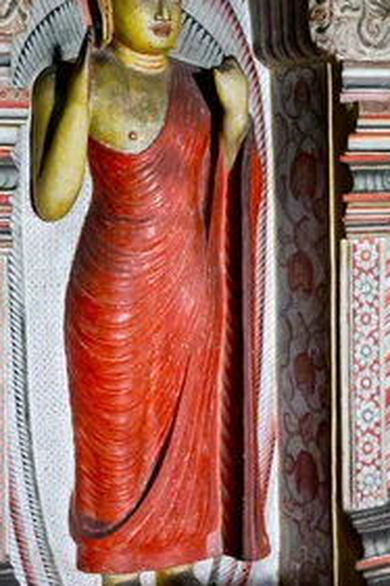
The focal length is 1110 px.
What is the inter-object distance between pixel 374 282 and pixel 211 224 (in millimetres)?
567

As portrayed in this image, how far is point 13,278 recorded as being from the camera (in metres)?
3.40

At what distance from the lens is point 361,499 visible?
365cm

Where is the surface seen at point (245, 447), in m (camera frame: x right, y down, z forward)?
(0.16, 0.49, 3.61)

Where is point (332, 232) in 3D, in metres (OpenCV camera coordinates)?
(0.45, -0.20, 3.63)

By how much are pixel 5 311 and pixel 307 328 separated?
1.15 meters

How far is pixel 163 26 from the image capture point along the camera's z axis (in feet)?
11.1

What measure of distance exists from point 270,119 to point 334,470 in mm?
1229

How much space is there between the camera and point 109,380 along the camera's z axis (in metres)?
3.48

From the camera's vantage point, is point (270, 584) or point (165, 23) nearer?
point (165, 23)

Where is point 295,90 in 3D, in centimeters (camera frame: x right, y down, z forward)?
(34, -69, 379)

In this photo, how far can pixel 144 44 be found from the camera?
339 cm

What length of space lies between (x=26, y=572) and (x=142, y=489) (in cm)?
46

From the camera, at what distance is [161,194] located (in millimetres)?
3437

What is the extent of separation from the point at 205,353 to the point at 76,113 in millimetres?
908

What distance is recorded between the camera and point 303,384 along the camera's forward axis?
3.80 m

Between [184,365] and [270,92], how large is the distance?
1055 millimetres

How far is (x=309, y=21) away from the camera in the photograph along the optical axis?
349 centimetres

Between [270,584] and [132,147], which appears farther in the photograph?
[270,584]

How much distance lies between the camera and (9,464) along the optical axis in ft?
11.0
